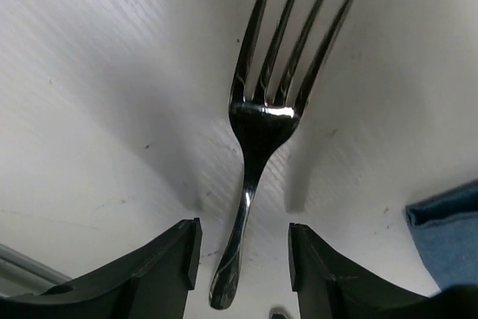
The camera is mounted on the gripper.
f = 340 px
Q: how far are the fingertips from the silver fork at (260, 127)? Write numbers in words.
Fifty millimetres
